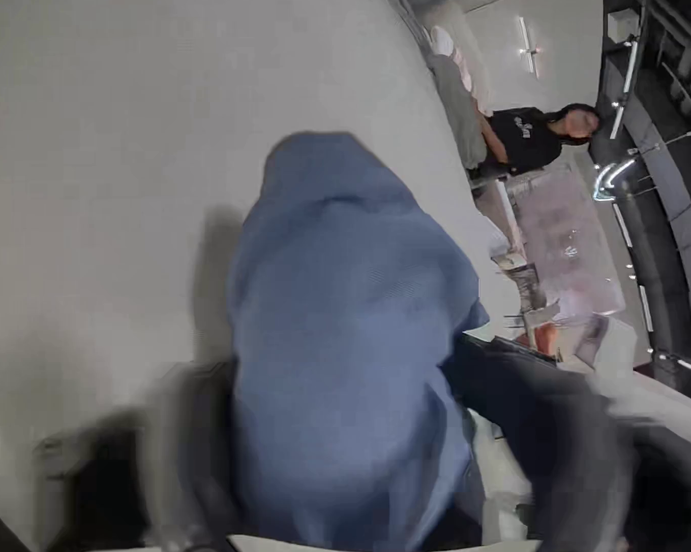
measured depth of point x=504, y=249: 2.7m
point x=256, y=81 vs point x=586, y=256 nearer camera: point x=256, y=81
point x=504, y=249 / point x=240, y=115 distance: 3.1m
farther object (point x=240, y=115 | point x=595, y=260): point x=595, y=260
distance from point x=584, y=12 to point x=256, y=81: 4.2m
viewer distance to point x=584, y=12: 1.5m
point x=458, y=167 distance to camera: 0.6m
